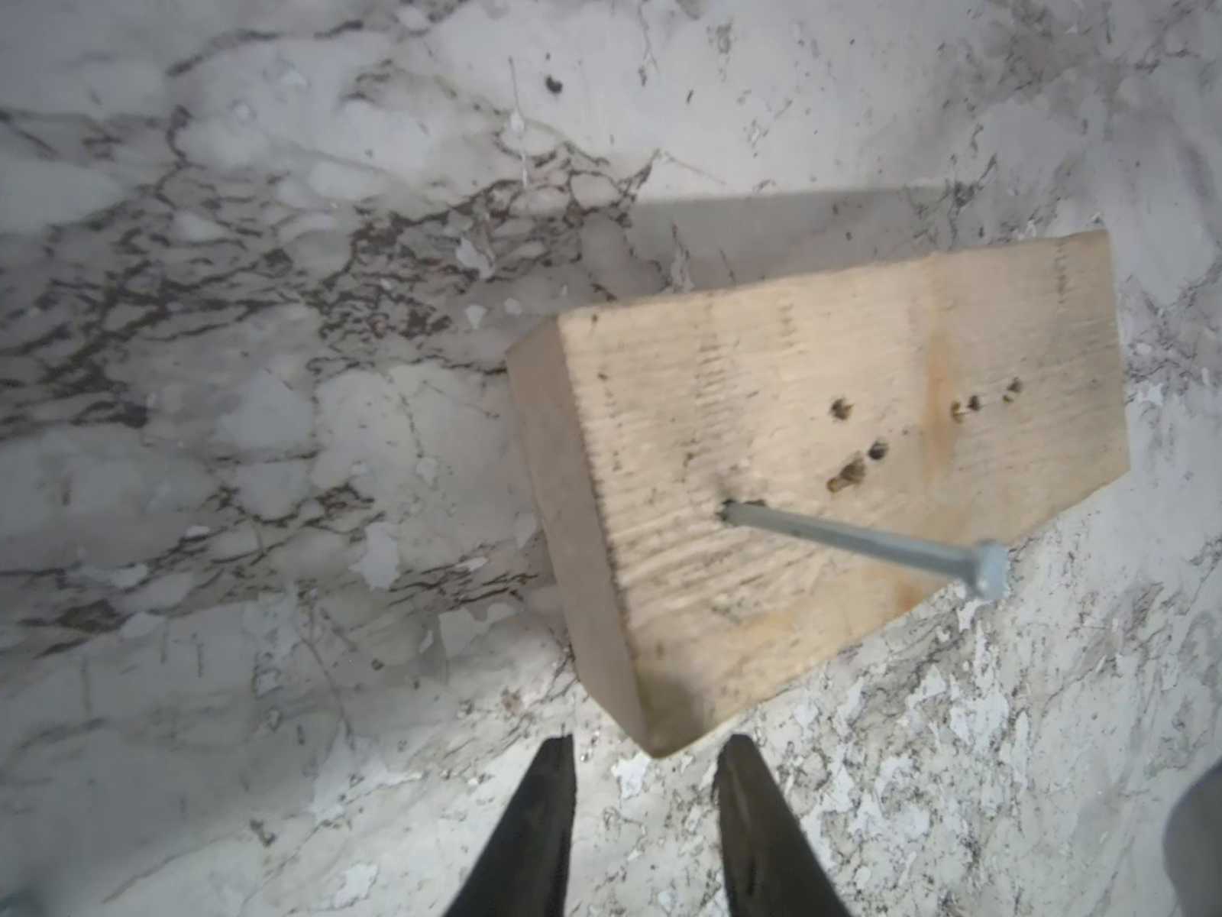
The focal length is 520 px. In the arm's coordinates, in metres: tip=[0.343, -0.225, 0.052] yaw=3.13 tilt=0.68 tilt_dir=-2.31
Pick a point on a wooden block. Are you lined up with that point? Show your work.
Wooden block: pixel (947, 364)
Where the gripper would land, going straight down: (628, 749)
Offset right in the picture ≈ 0.085 m
Offset up in the picture ≈ 0.076 m
Picture right, in the arm's axes = (cos(yaw), sin(yaw)) = (cos(3.13), sin(3.13)) = (-1.000, 0.012)
Picture up, in the arm's axes = (-sin(yaw), cos(yaw)) = (-0.012, -1.000)
Move = offset right · picture right + offset up · picture up = 0.085 · (-1.000, 0.012) + 0.076 · (-0.012, -1.000) = (-0.086, -0.075) m
New position = tip + move = (0.343, -0.225) + (-0.086, -0.075) = (0.257, -0.300) m
Distance to move = √((-0.086)² + (-0.075)²) = 0.114 m
Lined up (within 0.02 m)? 0.114 ≥ 0.02, so no
